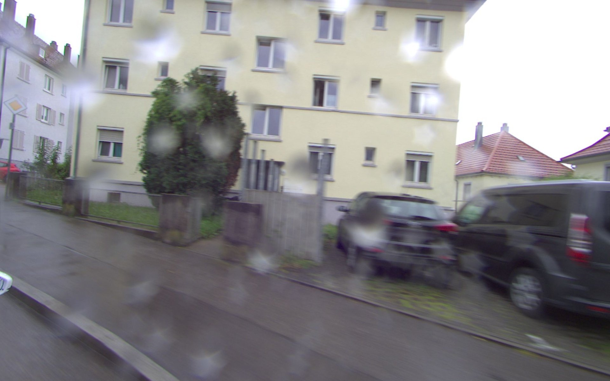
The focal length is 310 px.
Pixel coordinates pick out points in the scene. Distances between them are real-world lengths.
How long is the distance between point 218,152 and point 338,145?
18.3ft

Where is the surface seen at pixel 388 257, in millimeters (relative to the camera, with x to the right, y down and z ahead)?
(1286, 886, 4928)

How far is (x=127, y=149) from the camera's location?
1312 centimetres

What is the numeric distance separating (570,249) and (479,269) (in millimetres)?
1932

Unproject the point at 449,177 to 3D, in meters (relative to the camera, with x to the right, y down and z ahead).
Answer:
(5.94, -0.88, 13.05)

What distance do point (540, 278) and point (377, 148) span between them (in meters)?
9.52

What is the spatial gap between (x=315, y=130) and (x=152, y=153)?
6.41 m

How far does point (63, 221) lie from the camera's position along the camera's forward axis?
7.24 metres

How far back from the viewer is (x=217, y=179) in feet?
29.9

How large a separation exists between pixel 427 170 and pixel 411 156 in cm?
100

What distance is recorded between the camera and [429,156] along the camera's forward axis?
43.3 feet

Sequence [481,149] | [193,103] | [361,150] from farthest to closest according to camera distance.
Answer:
[481,149] → [361,150] → [193,103]

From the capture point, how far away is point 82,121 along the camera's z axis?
13.1 m

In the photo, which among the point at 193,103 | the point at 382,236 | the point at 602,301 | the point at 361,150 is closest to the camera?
the point at 602,301

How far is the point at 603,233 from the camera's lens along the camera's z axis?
139 inches

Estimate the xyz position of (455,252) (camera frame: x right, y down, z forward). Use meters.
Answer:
(2.40, 0.83, 5.05)

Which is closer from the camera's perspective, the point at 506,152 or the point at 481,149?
the point at 506,152

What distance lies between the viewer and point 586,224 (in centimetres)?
365

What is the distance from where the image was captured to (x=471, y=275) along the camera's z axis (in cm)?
644

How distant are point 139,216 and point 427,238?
703cm

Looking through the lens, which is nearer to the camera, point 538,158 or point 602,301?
point 602,301

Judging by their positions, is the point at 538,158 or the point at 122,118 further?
the point at 538,158

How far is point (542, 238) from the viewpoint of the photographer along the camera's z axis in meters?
4.04
